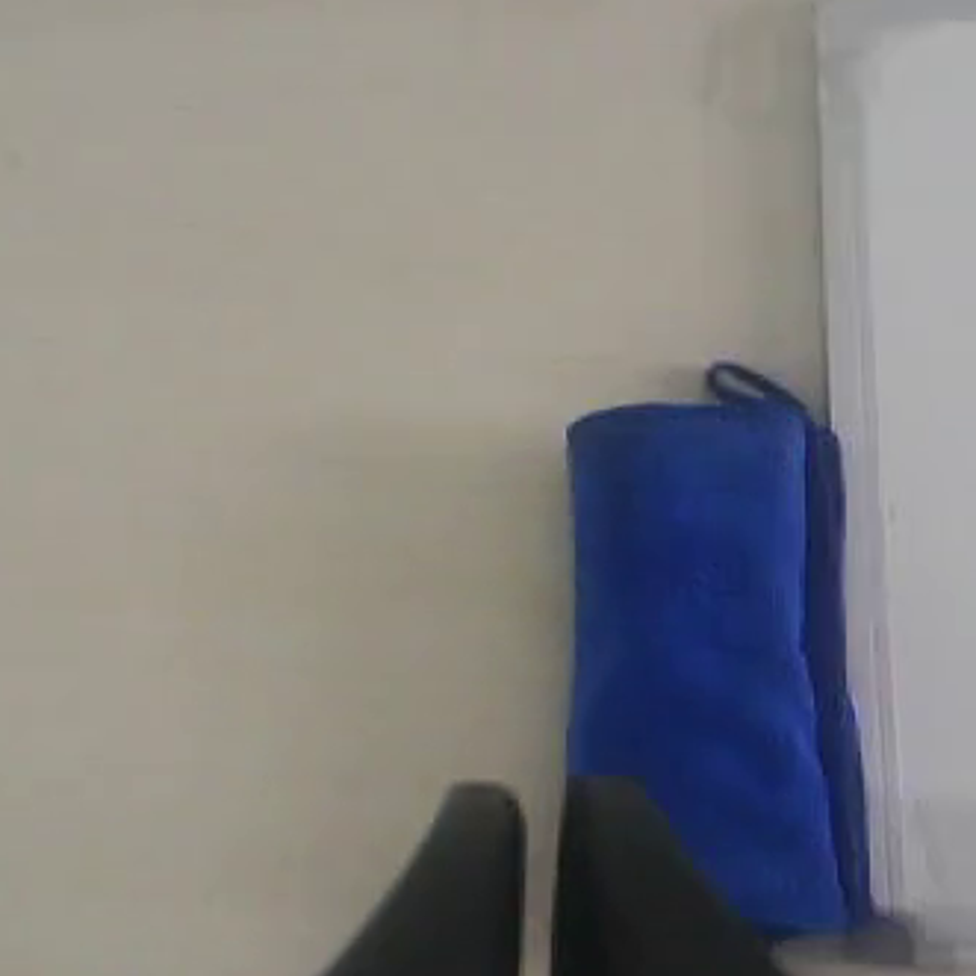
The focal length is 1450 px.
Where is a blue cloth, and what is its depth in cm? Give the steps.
Location: (697, 661)
Edge pixels: (574, 665), (844, 645)
Size in the image = √((844 - 574)² + (665 - 645)²) = 271 px
Real size ≈ 7.4 cm
Depth = focal length · real size / size in the image = 1450 · 7.4 / 271 = 39.6 cm
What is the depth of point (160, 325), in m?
0.472
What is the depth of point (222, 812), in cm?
43.1
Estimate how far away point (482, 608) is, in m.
0.436
